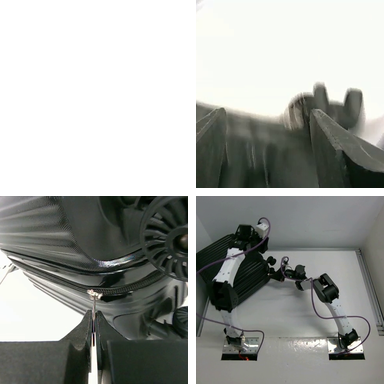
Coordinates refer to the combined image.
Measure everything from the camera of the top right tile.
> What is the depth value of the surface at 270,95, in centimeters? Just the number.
40.8
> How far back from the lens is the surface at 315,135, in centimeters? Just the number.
12.8
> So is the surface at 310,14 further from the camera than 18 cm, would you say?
yes
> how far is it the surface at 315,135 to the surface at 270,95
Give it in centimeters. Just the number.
28.4
